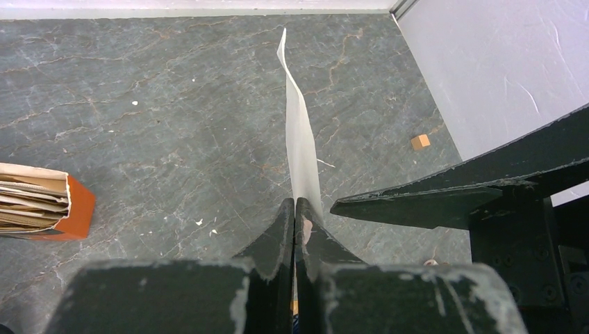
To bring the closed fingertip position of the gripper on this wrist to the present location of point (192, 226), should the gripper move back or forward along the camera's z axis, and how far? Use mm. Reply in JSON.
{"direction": "forward", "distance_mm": 281}

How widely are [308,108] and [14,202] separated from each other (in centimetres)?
43.3

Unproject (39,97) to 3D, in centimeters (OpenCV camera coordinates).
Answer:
(-34.9, -9.5, 40.0)

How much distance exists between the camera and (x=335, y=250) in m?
0.085

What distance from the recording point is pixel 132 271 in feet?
0.109

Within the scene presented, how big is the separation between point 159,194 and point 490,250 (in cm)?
40.3

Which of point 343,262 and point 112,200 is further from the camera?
point 112,200

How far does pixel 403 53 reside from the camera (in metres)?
0.733

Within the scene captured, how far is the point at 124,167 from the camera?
0.417m

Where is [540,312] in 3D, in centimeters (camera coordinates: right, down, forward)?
(9.9, 5.9, 12.2)

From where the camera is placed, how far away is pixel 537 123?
1.957 feet

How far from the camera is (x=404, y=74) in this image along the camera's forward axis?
714 mm

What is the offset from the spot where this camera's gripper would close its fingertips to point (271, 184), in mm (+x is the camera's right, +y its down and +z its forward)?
(-43, 9, 348)

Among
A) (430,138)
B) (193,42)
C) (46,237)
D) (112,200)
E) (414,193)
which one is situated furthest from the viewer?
(430,138)

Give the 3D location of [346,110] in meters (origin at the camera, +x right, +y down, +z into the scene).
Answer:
(0.095, -0.116, 0.607)

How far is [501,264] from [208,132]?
0.428 meters

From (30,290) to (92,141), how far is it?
191mm

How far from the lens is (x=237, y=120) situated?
50.5 cm

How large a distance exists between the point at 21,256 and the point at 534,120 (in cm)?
86.0

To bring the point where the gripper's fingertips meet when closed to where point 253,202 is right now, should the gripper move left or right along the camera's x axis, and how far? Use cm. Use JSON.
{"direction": "left", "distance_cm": 7.0}

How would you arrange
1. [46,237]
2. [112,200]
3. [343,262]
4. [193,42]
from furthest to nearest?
1. [193,42]
2. [112,200]
3. [46,237]
4. [343,262]

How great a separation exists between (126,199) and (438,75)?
72.9 centimetres

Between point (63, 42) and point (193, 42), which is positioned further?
point (193, 42)

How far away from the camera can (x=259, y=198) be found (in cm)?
48.2

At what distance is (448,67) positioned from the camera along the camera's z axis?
722mm

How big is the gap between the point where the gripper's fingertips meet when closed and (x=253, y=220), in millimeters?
332
